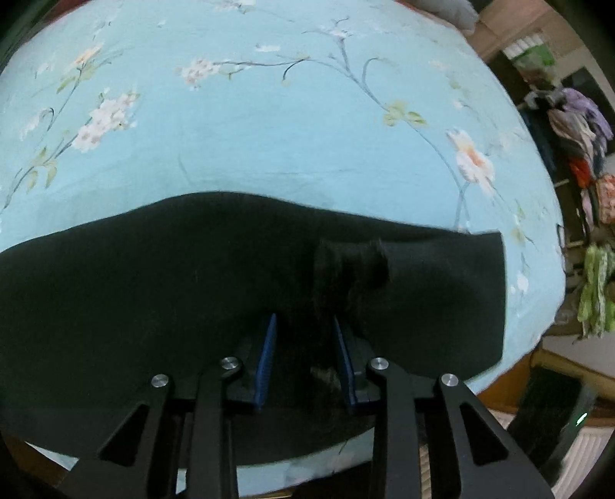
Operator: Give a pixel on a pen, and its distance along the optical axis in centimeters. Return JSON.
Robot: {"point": null, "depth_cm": null}
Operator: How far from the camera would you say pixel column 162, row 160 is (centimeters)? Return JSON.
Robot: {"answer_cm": 13.4}
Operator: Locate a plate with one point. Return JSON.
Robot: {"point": null}
